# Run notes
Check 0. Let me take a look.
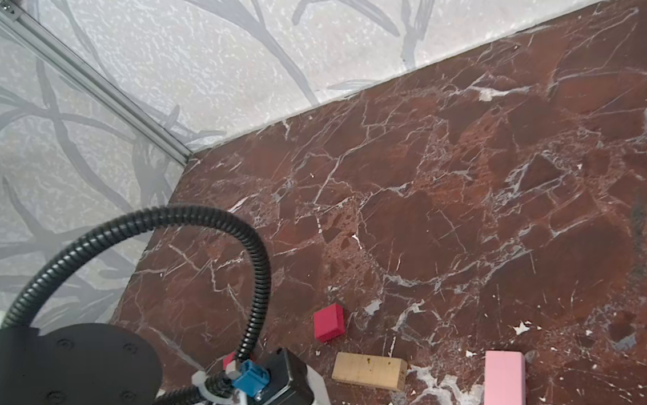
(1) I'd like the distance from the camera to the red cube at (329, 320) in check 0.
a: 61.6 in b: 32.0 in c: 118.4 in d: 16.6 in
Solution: d
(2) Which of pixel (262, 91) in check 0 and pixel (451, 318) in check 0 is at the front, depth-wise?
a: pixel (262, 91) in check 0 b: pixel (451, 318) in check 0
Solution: b
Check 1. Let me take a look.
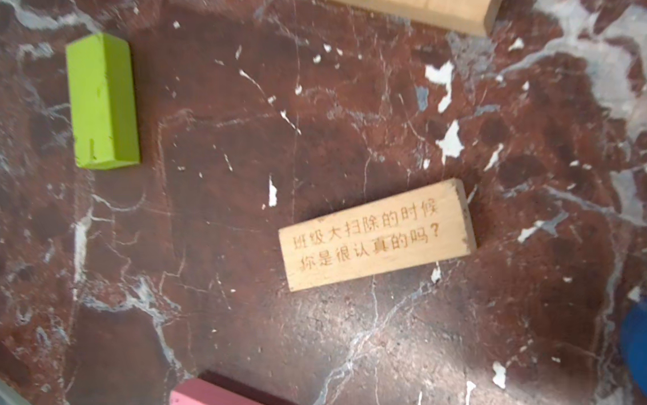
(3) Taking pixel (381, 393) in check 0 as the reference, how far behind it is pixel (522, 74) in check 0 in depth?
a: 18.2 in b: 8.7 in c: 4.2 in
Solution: c
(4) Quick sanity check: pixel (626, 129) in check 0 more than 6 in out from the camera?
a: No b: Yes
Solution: b
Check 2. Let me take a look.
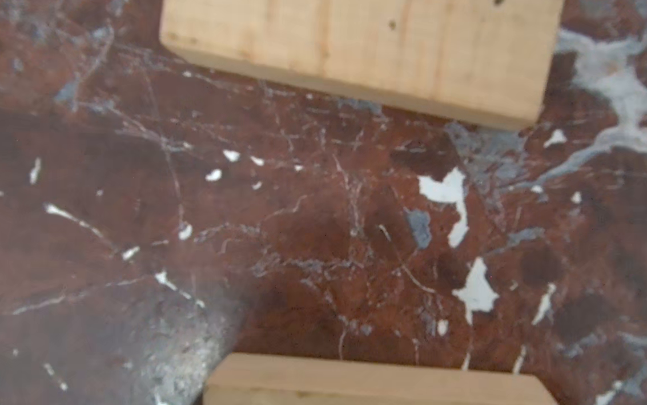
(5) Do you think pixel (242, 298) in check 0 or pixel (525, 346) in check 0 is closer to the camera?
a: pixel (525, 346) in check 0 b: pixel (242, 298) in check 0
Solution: a
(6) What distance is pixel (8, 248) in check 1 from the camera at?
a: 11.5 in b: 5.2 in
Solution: a
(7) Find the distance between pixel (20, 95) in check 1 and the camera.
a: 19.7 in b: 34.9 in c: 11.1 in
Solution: c
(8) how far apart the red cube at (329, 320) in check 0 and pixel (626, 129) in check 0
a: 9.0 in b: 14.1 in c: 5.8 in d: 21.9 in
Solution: b
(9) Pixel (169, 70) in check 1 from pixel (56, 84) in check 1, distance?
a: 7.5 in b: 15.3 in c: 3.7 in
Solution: c
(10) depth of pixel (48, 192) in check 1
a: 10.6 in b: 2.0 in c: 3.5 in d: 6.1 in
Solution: a
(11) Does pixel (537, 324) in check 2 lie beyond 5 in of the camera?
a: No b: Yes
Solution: a
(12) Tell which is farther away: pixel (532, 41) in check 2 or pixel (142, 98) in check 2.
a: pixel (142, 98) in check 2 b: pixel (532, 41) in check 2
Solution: a
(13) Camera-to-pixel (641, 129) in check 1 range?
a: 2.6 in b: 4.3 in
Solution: b
